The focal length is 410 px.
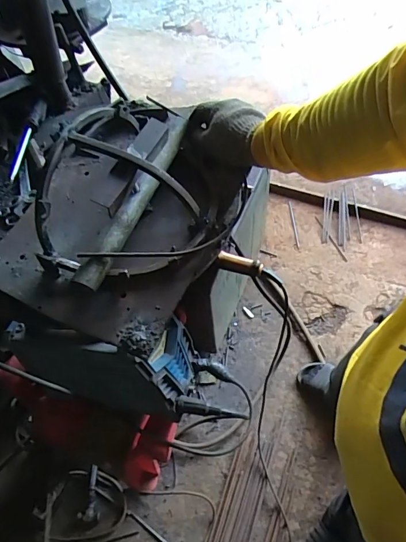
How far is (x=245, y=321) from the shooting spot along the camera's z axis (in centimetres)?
136.6

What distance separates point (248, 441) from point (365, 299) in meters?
0.61

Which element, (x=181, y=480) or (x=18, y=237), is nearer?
(x=18, y=237)

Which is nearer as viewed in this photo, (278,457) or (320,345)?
(278,457)

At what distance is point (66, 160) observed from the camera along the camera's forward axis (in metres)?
0.63

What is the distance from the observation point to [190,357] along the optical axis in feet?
3.15

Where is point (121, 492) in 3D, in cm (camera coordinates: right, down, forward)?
(-22.4, 60.6, 111.7)

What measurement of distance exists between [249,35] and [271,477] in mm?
2397

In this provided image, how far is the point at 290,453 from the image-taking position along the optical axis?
115.7 cm

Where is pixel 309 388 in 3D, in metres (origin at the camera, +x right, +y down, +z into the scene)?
(0.317, 0.350, 1.212)

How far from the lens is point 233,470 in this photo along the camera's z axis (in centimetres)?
114.2

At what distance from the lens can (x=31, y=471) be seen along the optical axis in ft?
3.69

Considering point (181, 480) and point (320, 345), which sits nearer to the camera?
point (181, 480)

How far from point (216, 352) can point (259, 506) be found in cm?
43.5

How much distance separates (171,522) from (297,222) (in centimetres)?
106.5

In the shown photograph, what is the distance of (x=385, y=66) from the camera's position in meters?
0.36

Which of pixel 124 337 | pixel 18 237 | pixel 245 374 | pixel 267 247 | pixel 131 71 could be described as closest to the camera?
pixel 124 337

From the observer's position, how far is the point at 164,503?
1101 millimetres

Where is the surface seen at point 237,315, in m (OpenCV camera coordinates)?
(0.118, 0.149, 1.380)

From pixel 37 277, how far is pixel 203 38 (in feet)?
8.01

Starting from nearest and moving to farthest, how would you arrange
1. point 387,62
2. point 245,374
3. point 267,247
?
point 387,62 → point 245,374 → point 267,247

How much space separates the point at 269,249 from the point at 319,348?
0.41 metres

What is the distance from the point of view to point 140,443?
2.971 feet
